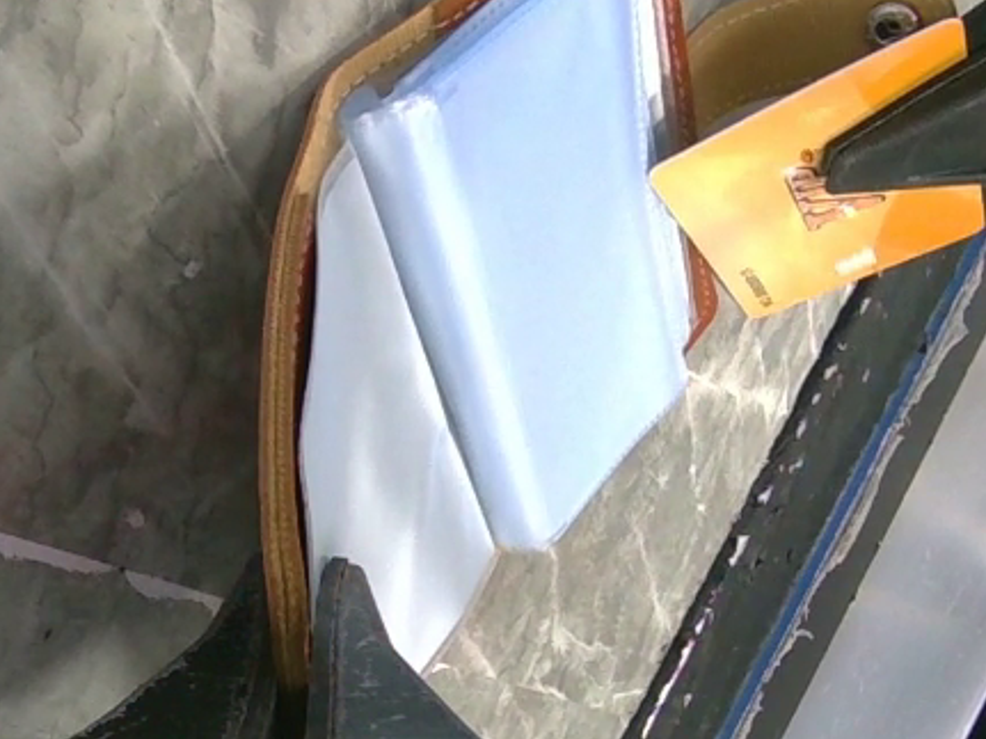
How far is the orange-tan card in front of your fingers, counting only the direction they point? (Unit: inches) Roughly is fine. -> 3 inches
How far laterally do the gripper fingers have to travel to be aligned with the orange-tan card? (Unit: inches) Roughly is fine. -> right 4 inches
